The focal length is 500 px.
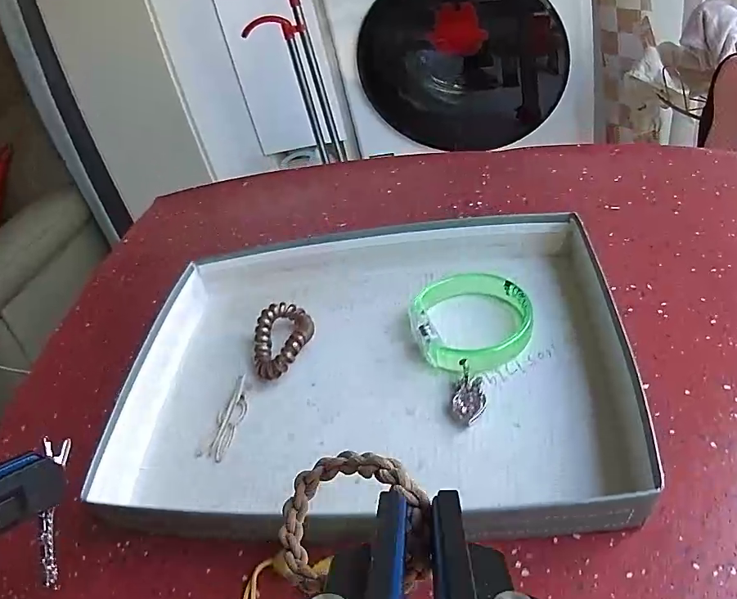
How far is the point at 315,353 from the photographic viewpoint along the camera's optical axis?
1.033 feet

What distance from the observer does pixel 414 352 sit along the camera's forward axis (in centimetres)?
29.6

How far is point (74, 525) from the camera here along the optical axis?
0.851 feet

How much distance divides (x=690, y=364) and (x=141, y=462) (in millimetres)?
339

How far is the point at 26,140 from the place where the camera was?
1.167 metres

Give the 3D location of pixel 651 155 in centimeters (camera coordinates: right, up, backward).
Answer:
(27.8, 15.7, -43.7)

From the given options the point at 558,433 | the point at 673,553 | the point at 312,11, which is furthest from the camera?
the point at 312,11

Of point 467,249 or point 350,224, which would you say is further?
point 350,224

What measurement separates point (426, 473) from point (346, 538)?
5.2 cm

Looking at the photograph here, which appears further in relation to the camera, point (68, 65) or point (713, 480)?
point (68, 65)

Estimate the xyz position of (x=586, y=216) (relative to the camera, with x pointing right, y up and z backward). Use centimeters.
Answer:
(17.2, 7.2, -37.6)

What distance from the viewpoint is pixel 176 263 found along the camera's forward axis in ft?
1.520

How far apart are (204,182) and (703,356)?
1027 millimetres

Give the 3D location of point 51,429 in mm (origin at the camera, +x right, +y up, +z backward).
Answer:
(-257, -91, -336)

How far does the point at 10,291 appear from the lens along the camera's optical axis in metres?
0.883

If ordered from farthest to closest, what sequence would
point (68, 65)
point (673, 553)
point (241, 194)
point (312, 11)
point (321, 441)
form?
1. point (312, 11)
2. point (68, 65)
3. point (241, 194)
4. point (321, 441)
5. point (673, 553)

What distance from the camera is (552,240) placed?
0.333 metres

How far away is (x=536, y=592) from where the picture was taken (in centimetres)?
17.9

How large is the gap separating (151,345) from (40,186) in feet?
4.104

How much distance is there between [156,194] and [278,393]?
96.0 centimetres

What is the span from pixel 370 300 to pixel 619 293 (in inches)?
6.62

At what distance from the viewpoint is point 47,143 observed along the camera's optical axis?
1129 millimetres

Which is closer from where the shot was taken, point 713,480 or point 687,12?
point 713,480
